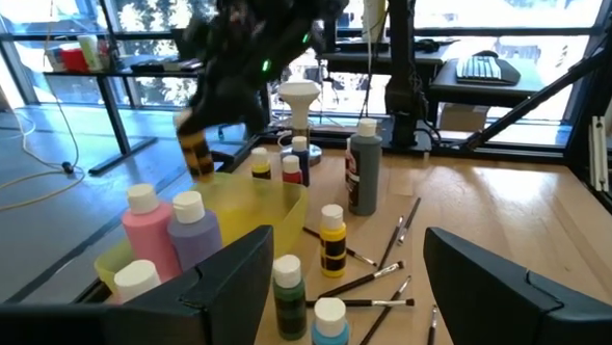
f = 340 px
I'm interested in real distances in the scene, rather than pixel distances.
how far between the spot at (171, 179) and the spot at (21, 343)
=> Roughly 2.687 m in a straight line.
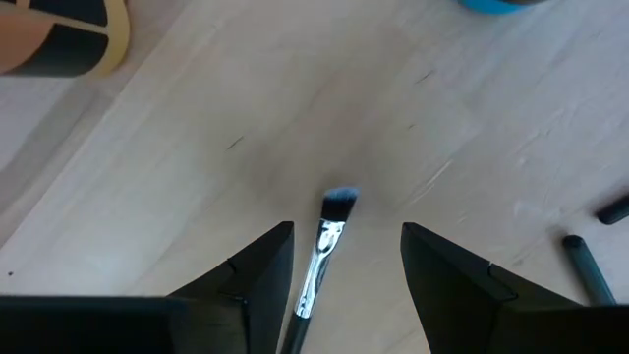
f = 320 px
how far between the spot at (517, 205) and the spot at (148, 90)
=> Roughly 0.134 m in a straight line.
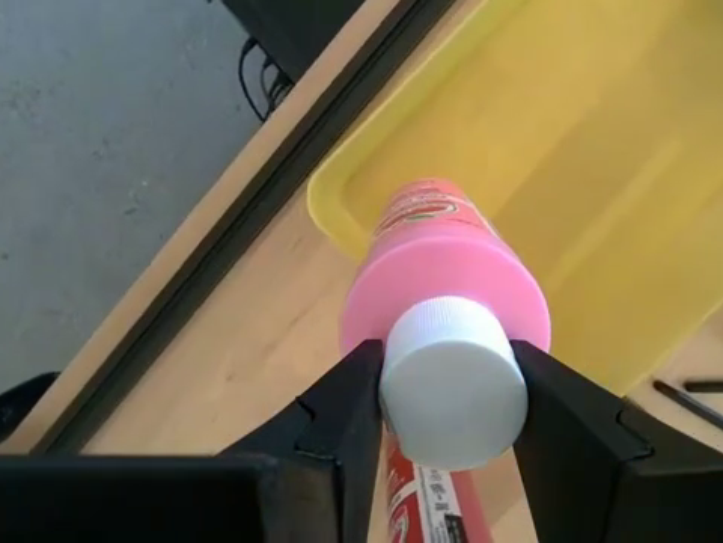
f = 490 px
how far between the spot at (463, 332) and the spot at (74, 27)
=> Roughly 1.294 m in a straight line.
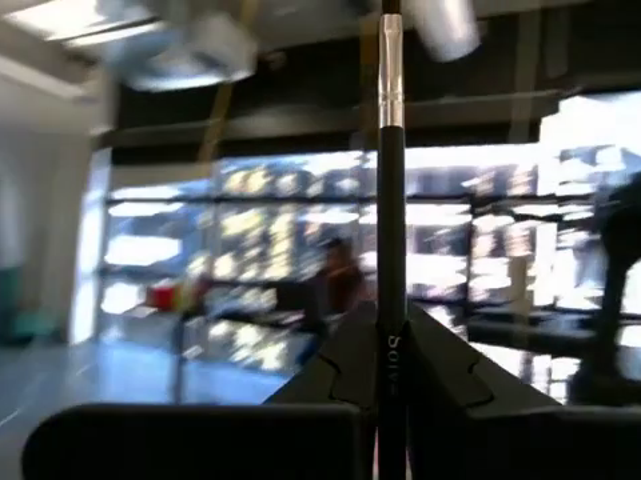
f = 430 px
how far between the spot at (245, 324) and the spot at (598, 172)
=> Roughly 2.478 m in a straight line.
